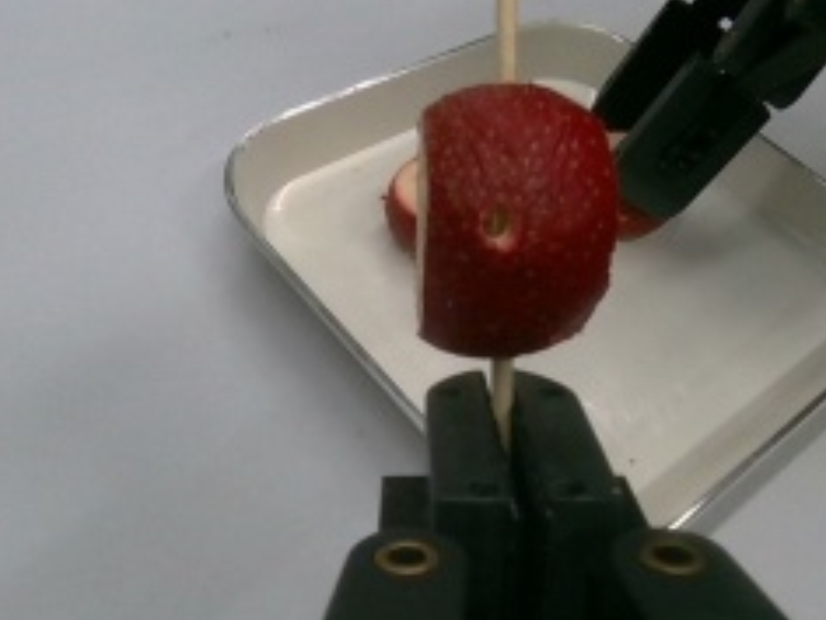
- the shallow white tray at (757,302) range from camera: 8.5 inches
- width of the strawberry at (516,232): 0.9 inches
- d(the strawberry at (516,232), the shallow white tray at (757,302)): 6.3 inches
